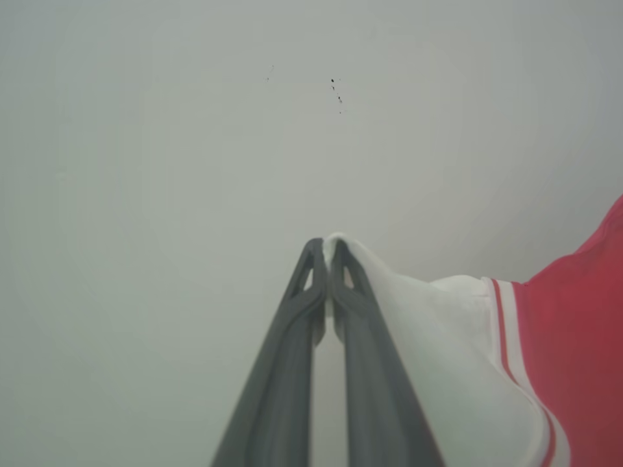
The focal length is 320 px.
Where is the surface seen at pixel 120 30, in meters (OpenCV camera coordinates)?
(-0.227, -0.241, 0.384)

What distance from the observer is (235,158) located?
0.40 meters

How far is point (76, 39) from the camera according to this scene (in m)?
0.38

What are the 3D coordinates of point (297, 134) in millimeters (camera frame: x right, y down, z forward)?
(-18, -125, 402)

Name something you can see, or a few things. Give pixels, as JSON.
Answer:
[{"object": "plain pale wall", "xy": [126, 130]}]

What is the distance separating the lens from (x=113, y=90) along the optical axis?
391 mm

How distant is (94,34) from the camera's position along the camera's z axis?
383 millimetres

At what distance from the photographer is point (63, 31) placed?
0.38 metres

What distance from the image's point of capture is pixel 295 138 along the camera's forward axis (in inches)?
15.87

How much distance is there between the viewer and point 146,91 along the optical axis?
0.39 meters

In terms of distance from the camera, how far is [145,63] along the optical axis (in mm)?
386
